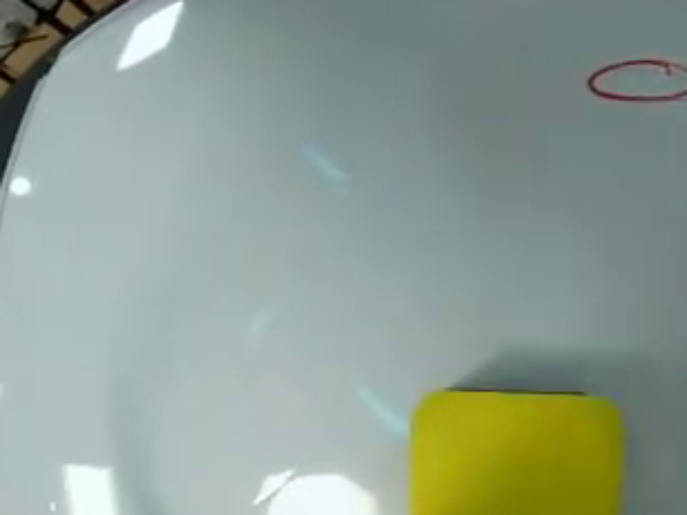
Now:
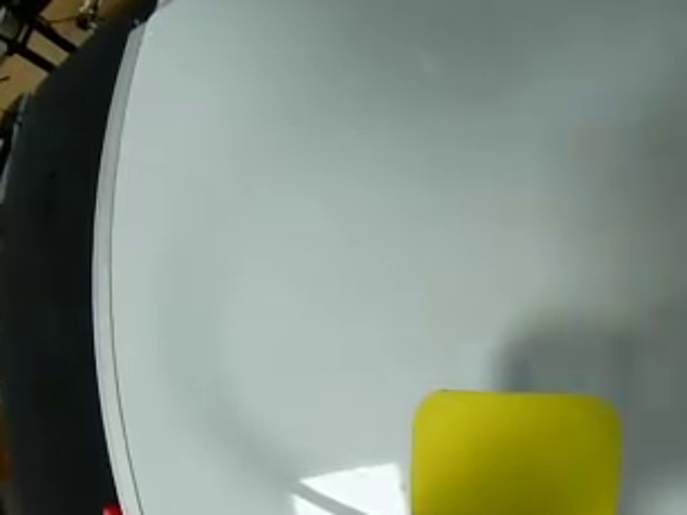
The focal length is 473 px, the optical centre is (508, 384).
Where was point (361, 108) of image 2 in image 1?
[124, 220]
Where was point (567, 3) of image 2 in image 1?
[344, 63]
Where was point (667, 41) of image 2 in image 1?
[458, 105]
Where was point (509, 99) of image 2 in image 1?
[231, 215]
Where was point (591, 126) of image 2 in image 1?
[303, 253]
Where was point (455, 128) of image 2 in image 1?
[179, 254]
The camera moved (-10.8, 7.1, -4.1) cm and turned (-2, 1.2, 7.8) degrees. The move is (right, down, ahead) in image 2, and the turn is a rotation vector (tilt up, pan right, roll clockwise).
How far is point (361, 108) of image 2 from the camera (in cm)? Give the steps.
Match in image 1: (124, 220)
Lens distortion: too large to triangulate
Depth: about 17.6 cm
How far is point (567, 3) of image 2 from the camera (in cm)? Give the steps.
Match in image 1: (344, 63)
Lens distortion: too large to triangulate
Depth: about 17.4 cm
